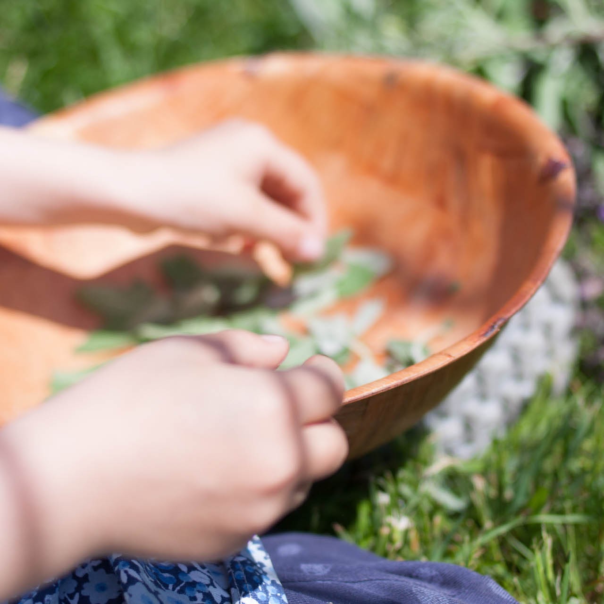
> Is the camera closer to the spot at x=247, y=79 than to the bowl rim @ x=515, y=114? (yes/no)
No.
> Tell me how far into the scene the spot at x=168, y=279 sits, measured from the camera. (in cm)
Approx. 53.7 cm.
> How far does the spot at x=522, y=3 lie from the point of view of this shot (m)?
Approx. 0.645 m.
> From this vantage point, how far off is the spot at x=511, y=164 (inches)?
Approx. 19.6 in.
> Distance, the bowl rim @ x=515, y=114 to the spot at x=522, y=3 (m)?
Approx. 0.184 m.
